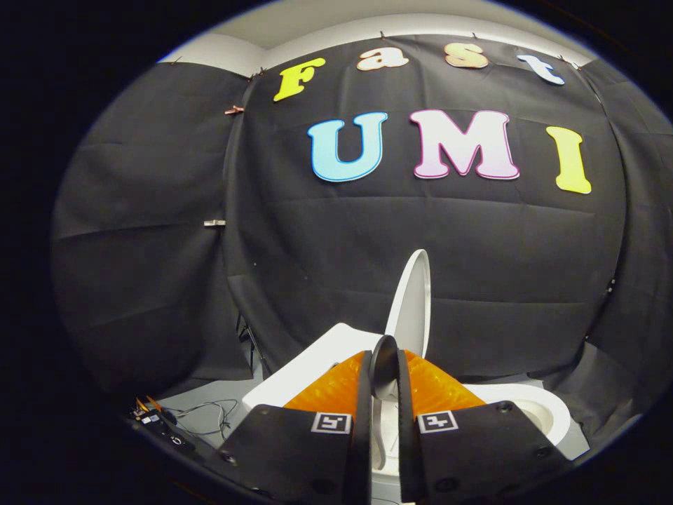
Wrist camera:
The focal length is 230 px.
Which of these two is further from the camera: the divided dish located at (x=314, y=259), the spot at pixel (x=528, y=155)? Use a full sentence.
I can't spot any divided dish.
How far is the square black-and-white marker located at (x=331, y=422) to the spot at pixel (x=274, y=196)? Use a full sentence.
Measured point to point, the square black-and-white marker located at (x=331, y=422) and the spot at pixel (x=274, y=196) are 0.998 metres apart.
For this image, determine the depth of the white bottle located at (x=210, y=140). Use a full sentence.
I can't tell, because I don't see any white bottle.
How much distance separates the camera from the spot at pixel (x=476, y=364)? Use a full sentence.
The range from the camera to the spot at pixel (x=476, y=364) is 0.702 metres.
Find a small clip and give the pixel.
(x=214, y=223)
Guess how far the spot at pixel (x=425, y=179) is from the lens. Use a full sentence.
The spot at pixel (x=425, y=179) sits 0.675 metres from the camera.
